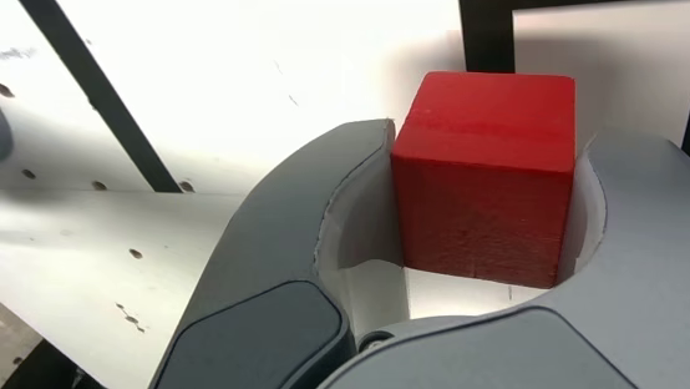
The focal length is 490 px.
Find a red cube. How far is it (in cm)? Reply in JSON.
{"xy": [482, 156], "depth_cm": 10.5}
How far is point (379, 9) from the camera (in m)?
0.176
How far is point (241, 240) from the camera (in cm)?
8.5
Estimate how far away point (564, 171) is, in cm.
10.0
